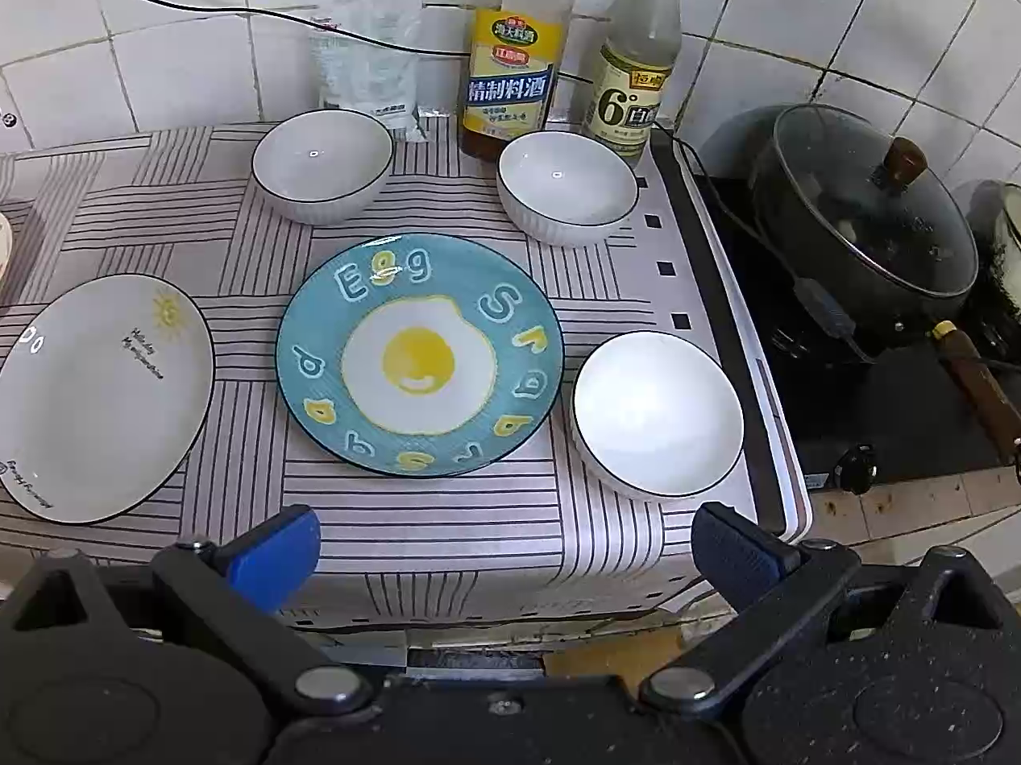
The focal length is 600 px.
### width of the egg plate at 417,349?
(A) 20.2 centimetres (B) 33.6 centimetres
A

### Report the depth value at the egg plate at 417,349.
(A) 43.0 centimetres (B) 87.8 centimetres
A

